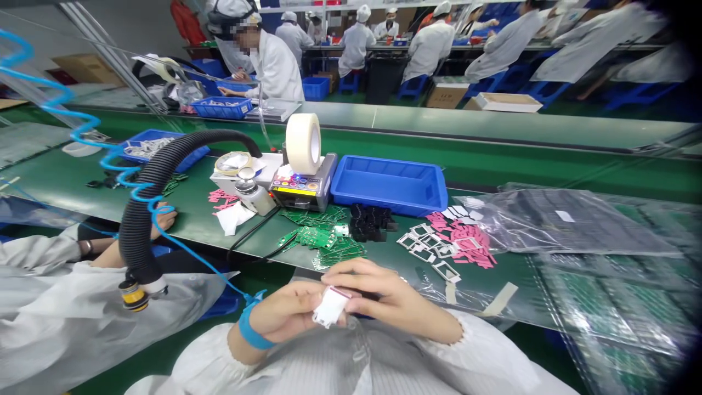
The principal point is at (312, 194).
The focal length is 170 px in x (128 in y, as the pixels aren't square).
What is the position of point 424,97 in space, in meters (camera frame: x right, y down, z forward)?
(2.149, -2.488, 3.294)

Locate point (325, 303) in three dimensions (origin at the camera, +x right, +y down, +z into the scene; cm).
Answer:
(1.3, 15.7, 18.6)

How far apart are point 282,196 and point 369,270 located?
9.48 inches

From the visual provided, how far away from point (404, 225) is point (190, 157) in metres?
0.71

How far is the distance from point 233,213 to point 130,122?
4.203 ft

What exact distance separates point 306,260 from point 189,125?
127.2 cm

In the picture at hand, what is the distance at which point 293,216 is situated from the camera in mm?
411

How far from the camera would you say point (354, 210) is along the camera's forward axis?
0.42m

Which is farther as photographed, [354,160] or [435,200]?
[354,160]

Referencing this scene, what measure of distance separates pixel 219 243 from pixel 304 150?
1.106 ft

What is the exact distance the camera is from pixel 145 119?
3.251ft

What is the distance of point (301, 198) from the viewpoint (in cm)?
35.5

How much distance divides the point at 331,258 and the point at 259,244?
11.97 inches

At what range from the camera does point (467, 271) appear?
1.084 ft

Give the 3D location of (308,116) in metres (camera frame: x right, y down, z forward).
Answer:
(-0.007, -0.159, 0.262)

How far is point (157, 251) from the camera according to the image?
670 millimetres

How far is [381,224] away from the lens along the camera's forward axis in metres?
0.39

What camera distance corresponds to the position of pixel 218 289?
0.69 metres

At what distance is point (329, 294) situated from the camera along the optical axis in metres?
0.19
